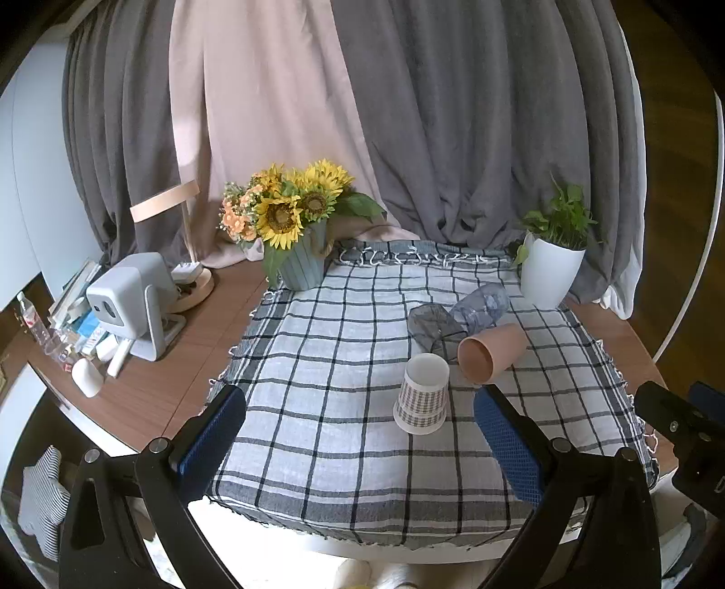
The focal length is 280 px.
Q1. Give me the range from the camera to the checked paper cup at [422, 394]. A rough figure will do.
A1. Approx. 11 inches.

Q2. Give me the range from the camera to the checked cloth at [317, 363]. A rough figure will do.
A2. Approx. 17 inches.

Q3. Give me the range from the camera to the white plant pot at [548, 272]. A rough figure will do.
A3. Approx. 18 inches.

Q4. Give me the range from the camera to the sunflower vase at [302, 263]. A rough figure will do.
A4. Approx. 22 inches.

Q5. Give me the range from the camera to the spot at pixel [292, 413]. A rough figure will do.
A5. Approx. 14 inches.

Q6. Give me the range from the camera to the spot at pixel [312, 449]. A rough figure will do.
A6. Approx. 13 inches.

